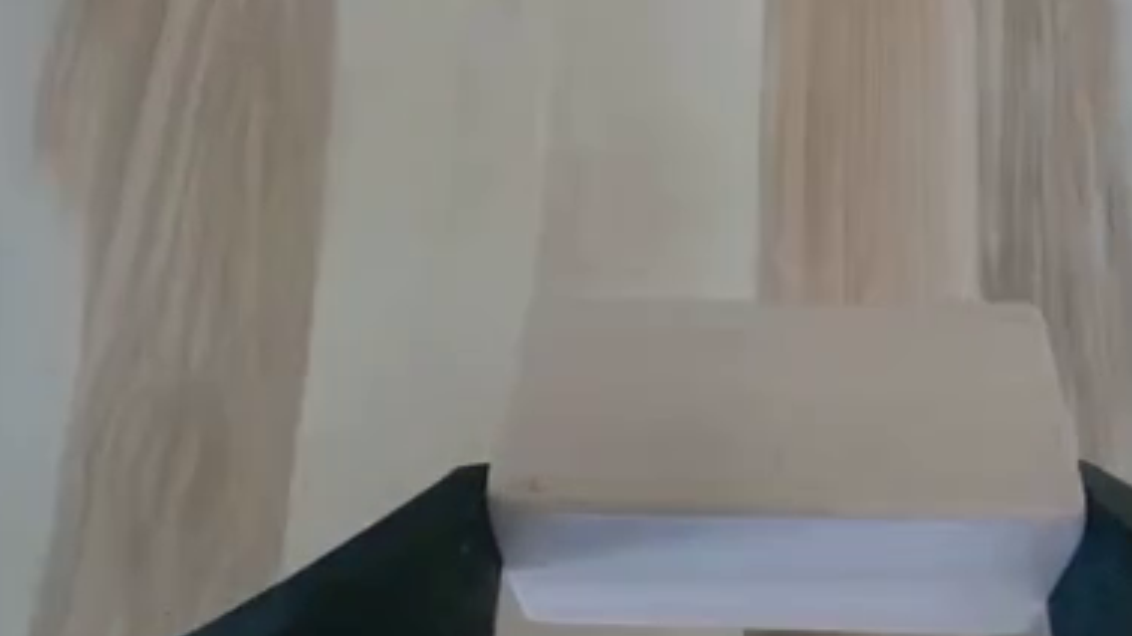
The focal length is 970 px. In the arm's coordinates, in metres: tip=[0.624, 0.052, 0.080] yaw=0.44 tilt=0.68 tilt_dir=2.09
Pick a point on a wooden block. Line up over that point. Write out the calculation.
Wooden block: at (784, 461)
Going straight down, the gripper lands at: (750, 510)
Gap right in the picture ≈ 0.004 m
Gap up in the picture ≈ 0.005 m
Picture right, in the arm's axes = (cos(yaw), sin(yaw)) = (cos(0.44), sin(0.44)) = (0.905, 0.426)
Picture up, in the arm's axes = (-sin(yaw), cos(yaw)) = (-0.426, 0.905)
Move = gap right × picture right + gap up × picture up = 0.004 × (0.905, 0.426) + 0.005 × (-0.426, 0.905) = (0.001, 0.006) m
Target = tip + move = (0.624, 0.052) + (0.001, 0.006) = (0.625, 0.058) m
Length of the move = √(0.001² + 0.006²) = 0.006 m
Lined up before the move (within 0.02 m)? 0.006 < 0.02, so yes
